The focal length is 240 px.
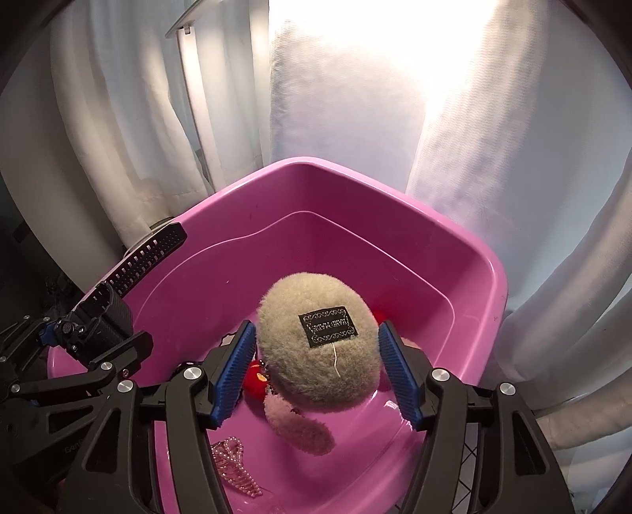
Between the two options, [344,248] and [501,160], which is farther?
[344,248]

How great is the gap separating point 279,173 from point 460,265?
0.197 meters

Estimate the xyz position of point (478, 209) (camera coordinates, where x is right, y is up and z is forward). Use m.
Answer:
(0.125, 0.047, 0.155)

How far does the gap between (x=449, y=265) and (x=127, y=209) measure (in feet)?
1.779

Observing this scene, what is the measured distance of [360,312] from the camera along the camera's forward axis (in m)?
0.121

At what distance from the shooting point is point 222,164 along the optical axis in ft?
1.410

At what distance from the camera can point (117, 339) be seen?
0.101 metres

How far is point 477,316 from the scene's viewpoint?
0.137 meters

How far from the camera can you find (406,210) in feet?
0.648

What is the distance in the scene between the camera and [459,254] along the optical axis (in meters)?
0.176

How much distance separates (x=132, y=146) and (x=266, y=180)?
37.9 cm

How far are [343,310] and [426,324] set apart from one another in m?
0.172

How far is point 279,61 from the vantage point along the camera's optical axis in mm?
186

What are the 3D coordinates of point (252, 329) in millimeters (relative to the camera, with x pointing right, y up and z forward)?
(-31, -29, 112)

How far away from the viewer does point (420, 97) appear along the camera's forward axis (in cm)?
20.6

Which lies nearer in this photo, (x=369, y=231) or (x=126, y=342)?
(x=126, y=342)

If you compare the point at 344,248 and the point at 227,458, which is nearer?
the point at 227,458

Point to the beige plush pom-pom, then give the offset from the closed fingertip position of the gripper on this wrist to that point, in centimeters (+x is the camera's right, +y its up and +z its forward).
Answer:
[318,340], offset (0.0, 0.5, -2.2)
